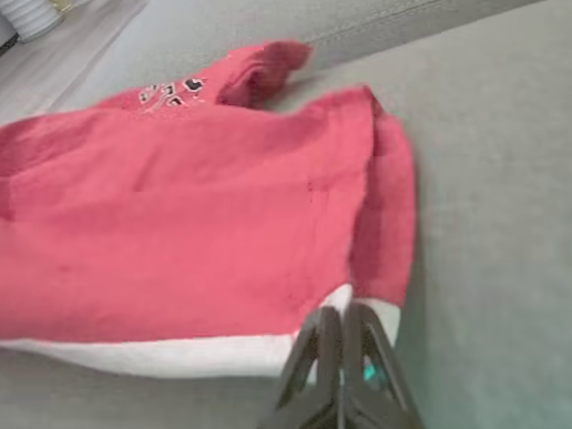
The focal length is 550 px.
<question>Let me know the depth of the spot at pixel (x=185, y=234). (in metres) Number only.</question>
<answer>0.185</answer>
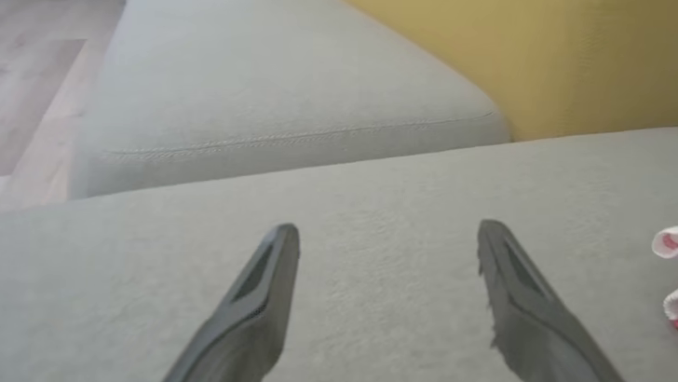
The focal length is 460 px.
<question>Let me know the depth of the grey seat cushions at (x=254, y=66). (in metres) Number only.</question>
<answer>0.629</answer>
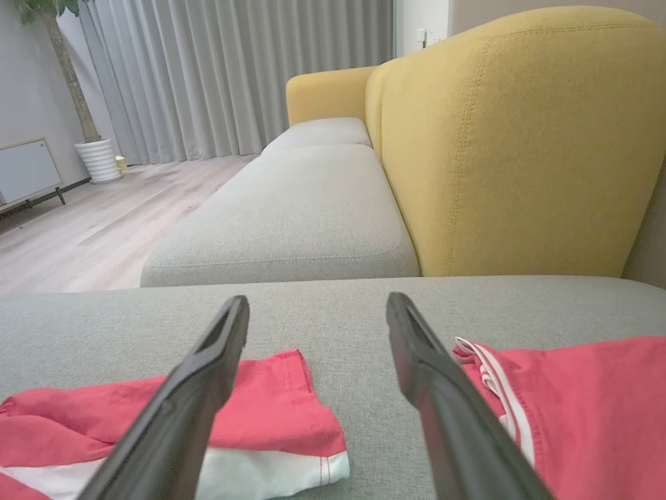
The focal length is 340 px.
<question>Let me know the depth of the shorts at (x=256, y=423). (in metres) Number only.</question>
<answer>0.217</answer>
